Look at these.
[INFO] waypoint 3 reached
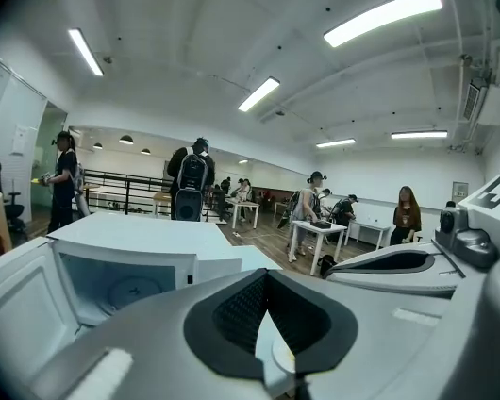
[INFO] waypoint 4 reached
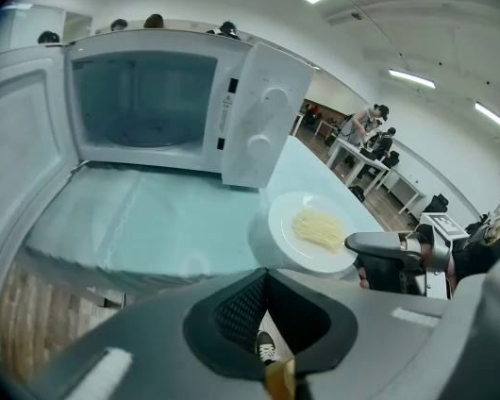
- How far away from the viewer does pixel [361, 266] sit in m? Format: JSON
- {"estimate_m": 0.17}
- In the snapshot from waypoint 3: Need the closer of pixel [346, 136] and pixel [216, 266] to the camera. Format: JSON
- {"estimate": "pixel [216, 266]"}
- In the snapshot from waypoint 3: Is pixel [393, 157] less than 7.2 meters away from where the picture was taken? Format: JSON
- {"estimate": true}
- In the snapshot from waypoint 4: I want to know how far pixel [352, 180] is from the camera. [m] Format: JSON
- {"estimate_m": 1.66}
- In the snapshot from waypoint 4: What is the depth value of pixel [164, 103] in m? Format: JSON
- {"estimate_m": 0.33}
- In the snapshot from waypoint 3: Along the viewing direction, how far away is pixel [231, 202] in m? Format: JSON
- {"estimate_m": 4.08}
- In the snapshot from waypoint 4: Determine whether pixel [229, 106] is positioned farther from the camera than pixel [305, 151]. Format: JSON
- {"estimate": false}
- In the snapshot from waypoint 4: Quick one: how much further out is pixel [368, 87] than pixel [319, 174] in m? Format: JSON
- {"estimate_m": 2.25}
